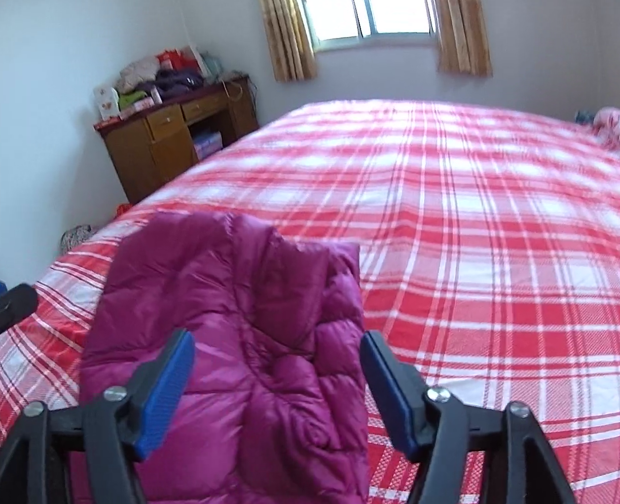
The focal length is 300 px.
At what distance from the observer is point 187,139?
1.755m

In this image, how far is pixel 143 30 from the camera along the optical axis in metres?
1.673

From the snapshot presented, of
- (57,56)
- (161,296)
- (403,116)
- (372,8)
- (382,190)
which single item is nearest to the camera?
(161,296)

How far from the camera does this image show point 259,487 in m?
0.115

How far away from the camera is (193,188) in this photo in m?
0.644

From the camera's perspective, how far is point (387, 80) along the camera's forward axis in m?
1.876

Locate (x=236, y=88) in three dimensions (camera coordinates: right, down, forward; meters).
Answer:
(-0.545, -1.306, 2.096)

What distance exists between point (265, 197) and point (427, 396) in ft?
1.647

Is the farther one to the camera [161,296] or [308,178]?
[308,178]

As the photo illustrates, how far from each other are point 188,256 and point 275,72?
2.294 metres

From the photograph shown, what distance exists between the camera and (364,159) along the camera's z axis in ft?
2.067

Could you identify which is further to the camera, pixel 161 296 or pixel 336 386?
pixel 161 296

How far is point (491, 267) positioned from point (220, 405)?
31.9cm

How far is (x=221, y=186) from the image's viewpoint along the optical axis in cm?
62.2

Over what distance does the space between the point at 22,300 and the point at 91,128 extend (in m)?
2.183

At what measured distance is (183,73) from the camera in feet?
5.908

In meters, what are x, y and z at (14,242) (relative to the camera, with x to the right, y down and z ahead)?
(-1.800, -0.072, 1.192)

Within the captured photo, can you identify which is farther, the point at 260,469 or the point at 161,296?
the point at 161,296

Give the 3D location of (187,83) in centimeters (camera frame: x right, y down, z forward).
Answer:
(-80.7, -117.7, 173.3)

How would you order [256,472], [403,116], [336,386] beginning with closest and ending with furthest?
1. [256,472]
2. [336,386]
3. [403,116]

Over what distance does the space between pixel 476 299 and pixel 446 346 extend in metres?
0.072

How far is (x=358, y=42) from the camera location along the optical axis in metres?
1.791

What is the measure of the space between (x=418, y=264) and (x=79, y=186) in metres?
2.147
